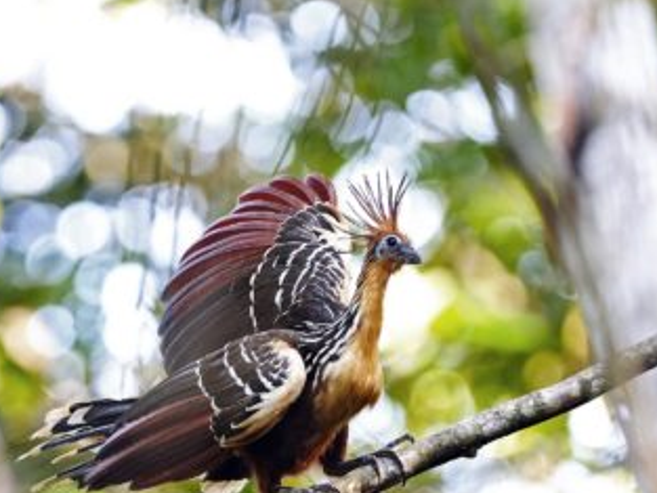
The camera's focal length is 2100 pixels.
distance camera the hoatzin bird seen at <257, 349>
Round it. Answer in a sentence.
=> The hoatzin bird seen at <257, 349> lies at roughly 2.7 metres from the camera.
